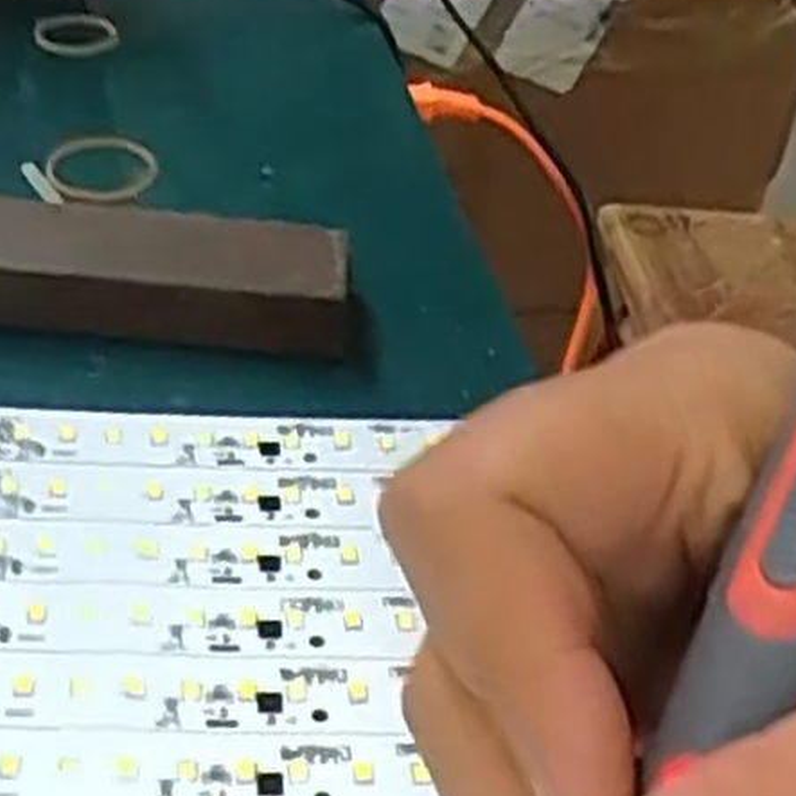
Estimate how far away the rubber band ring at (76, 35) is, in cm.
45.8
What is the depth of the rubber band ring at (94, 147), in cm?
39.0
